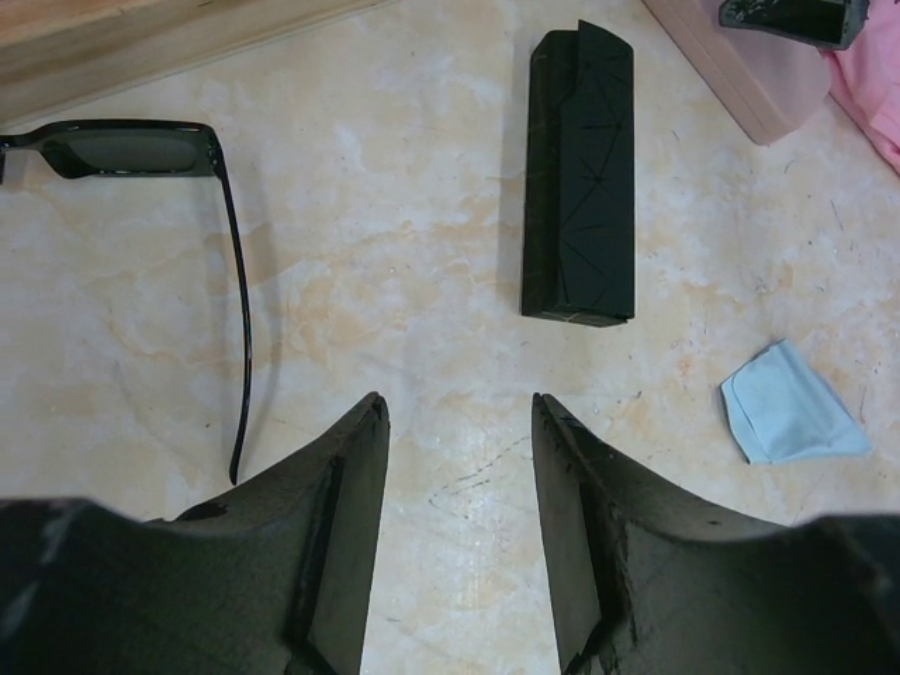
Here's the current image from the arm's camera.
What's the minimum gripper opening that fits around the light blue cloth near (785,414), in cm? 7.1cm
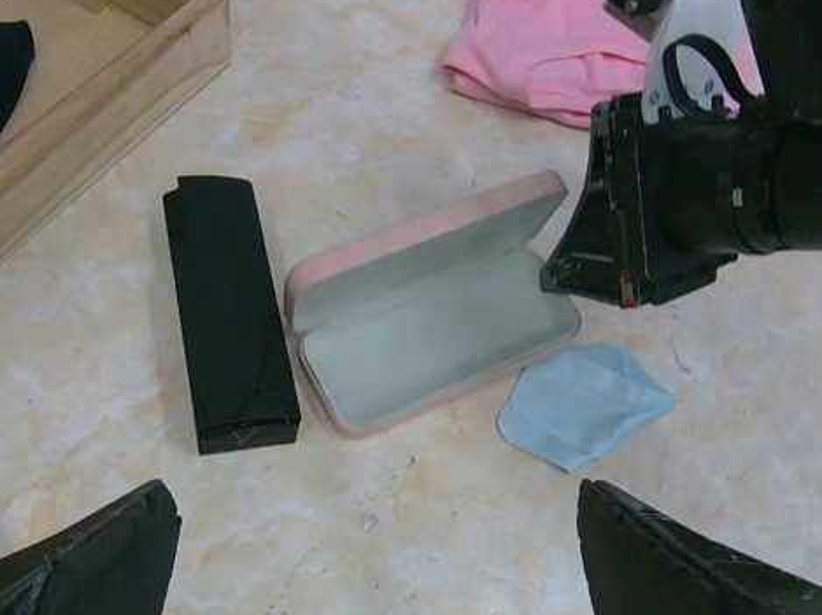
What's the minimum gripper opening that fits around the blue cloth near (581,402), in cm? 6.6cm
